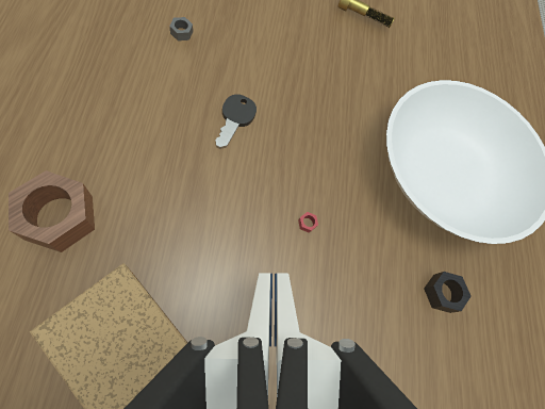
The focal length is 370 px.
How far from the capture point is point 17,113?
205 millimetres

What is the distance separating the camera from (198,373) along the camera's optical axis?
0.10 m

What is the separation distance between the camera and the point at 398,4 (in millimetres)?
292

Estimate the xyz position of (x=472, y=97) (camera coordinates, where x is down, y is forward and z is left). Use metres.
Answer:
(-0.069, 0.239, -0.128)

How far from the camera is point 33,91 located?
0.694 feet

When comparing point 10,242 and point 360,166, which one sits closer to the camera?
point 10,242

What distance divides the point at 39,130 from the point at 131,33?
0.09m

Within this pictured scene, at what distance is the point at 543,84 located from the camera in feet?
0.95

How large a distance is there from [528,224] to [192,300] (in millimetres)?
189

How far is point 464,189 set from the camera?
9.26 inches

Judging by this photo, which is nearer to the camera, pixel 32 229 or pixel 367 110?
pixel 32 229

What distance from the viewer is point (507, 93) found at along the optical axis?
0.913 ft

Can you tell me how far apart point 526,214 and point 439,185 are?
0.163ft

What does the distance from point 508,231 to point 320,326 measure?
0.12m

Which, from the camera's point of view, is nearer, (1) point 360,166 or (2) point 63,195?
(2) point 63,195

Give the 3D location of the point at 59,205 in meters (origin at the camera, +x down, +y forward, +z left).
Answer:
(0.000, 0.192, 0.110)

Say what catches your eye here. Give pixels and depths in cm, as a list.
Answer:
- bowl (467, 162): 24.3 cm
- key (235, 117): 22.4 cm
- box (110, 341): 15.3 cm
- bolt (365, 11): 27.1 cm
- nut (312, 218): 21.1 cm

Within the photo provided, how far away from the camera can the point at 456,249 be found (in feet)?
0.73
